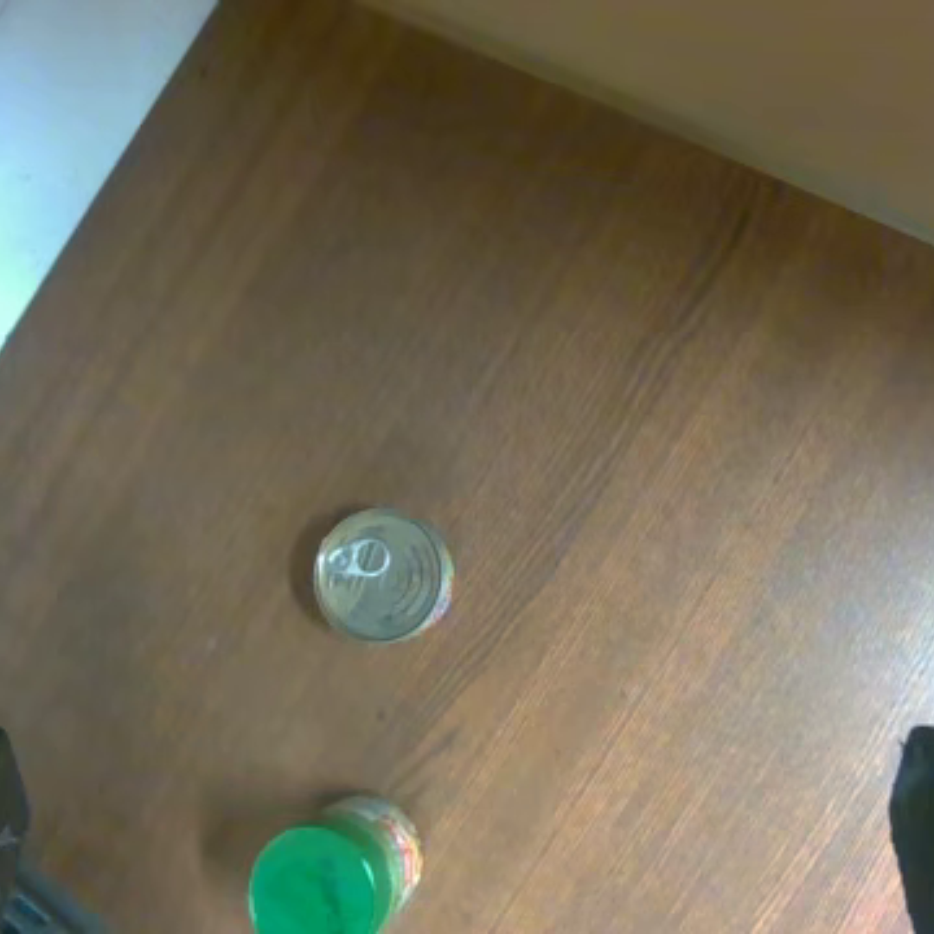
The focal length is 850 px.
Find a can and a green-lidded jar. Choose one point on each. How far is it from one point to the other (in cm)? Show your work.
Can: at (382, 572), depth ≈ 47.5 cm
Green-lidded jar: at (335, 870), depth ≈ 39.9 cm
Difference across the image ≈ 13.4 cm
Depth difference = 47.5 - 39.9 = 7.6 cm
Total distance = sqrt(difference across the image^2 + depth difference^2) = sqrt(13.4^2 + 7.6^2) = 15.4 cm
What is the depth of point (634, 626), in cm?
47.1
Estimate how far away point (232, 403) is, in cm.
55.1
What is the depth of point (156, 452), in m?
0.56
